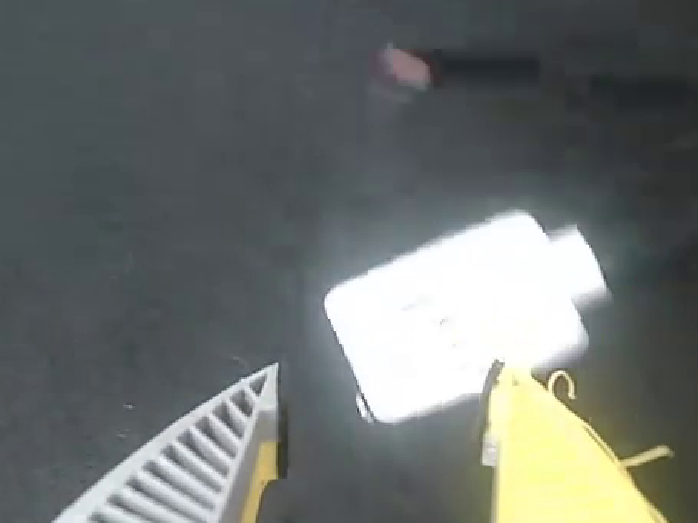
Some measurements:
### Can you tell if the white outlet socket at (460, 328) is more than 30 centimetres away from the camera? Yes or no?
No

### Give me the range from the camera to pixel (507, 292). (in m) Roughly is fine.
0.16 metres

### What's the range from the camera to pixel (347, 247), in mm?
161 millimetres

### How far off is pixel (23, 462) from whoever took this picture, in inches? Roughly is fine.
7 inches

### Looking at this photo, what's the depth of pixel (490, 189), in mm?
153 millimetres

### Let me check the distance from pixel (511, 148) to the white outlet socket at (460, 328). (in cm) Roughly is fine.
4 centimetres

